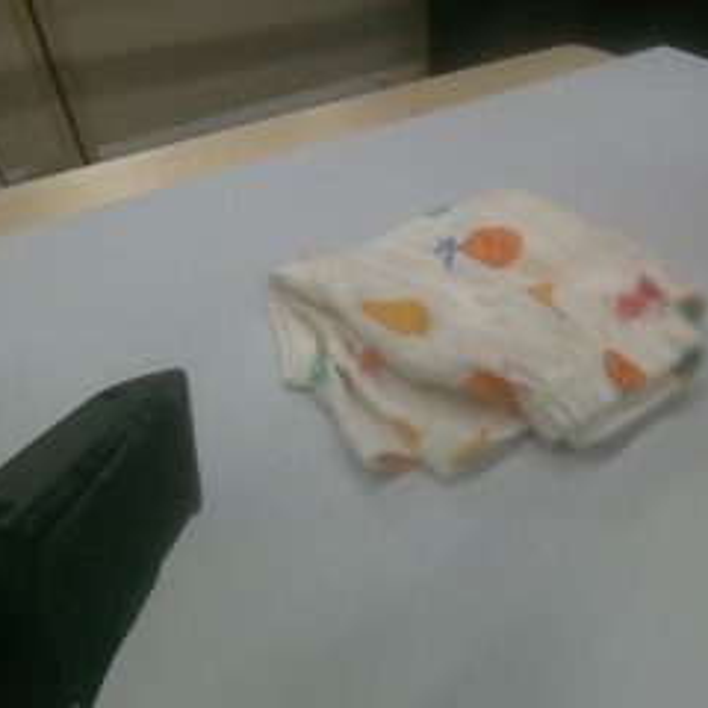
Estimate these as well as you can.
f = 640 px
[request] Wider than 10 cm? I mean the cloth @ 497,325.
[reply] yes
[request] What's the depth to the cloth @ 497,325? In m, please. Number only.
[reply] 0.246
